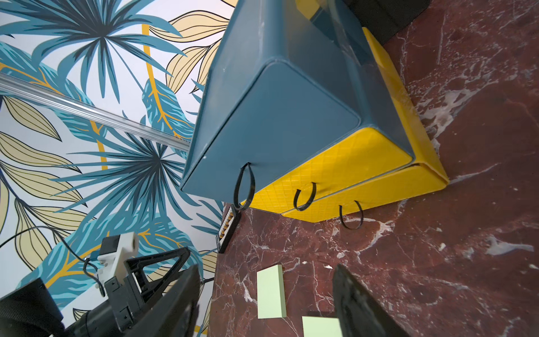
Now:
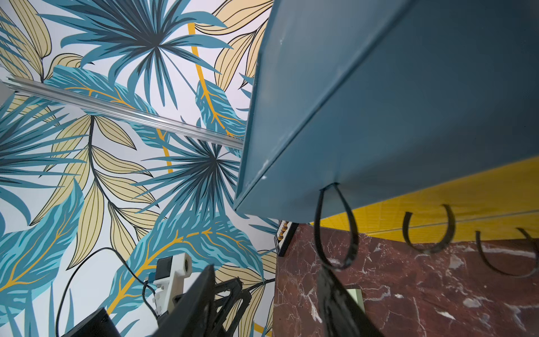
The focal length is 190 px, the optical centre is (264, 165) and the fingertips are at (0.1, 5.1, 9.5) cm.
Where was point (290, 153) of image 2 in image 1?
[222, 142]
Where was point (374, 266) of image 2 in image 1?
[291, 244]
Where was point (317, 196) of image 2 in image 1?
[239, 171]
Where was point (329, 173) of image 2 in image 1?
[245, 157]
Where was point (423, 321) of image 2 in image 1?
[316, 275]
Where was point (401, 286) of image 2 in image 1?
[306, 255]
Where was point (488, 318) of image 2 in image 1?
[347, 262]
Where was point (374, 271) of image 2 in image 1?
[291, 248]
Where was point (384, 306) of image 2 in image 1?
[295, 273]
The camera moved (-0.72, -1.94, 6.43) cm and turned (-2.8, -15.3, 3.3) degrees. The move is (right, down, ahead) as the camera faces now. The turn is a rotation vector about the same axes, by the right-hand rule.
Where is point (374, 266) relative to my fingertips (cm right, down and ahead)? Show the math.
In image 1: (291, 244)
Lens distortion: small
Corrected for the turn = (291, 244) rotated by (2.8, 15.3, -3.3) degrees = (350, 236)
Parallax in y = 236 - 266 = -30 px
Pixels from centre = 236 - 165 = 71 px
Depth = (focal length * move down - pixels from centre * move ahead) / parallax = (190 * (-1.94) - 71 * 6.43) / (-30) = (-368.6 - 456.53) / (-30) = -825.13 / (-30) = 27.5 cm
Right of the camera ≈ 16.0 cm
Down from the camera ≈ 13.6 cm
Offset = (right, down, depth) - fingertips = (16.0, 13.6, 27.5) - (0.1, 5.1, 9.5) = (15.9, 8.5, 18.0) cm
If I closed now, would that point be between the fingertips? no
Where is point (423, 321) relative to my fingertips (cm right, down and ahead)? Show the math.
In image 1: (316, 275)
Lens distortion: small
Corrected for the turn = (316, 275) rotated by (2.8, 15.3, -3.3) degrees = (381, 270)
Parallax in y = 270 - 321 = -51 px
Pixels from centre = 270 - 165 = 105 px
Depth = (focal length * move down - pixels from centre * move ahead) / parallax = (190 * (-1.94) - 105 * 6.43) / (-51) = (-368.6 - 675.15) / (-51) = -1043.75 / (-51) = 20.5 cm
Right of the camera ≈ 17.3 cm
Down from the camera ≈ 15.8 cm
Offset = (right, down, depth) - fingertips = (17.3, 15.8, 20.5) - (0.1, 5.1, 9.5) = (17.2, 10.7, 11.0) cm
If I closed now, would that point be between the fingertips? no
